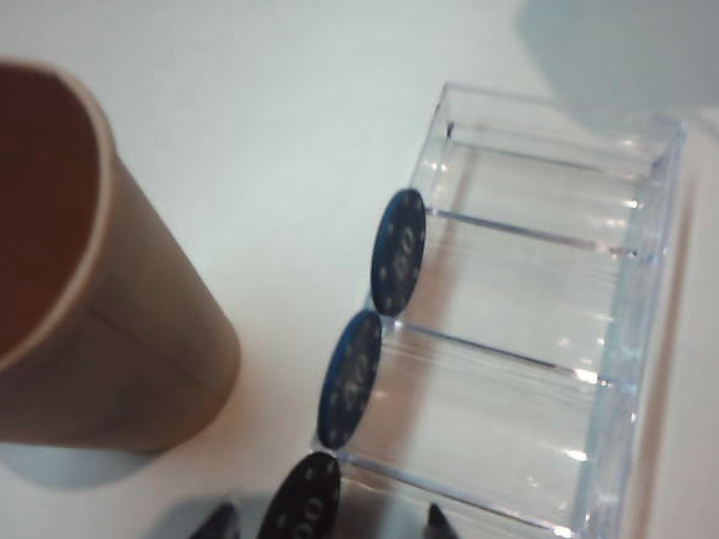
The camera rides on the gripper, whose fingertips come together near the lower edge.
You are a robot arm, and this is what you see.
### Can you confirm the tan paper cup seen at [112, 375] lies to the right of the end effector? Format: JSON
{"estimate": false}

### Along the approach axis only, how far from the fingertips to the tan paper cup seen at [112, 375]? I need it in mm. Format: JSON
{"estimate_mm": 26}

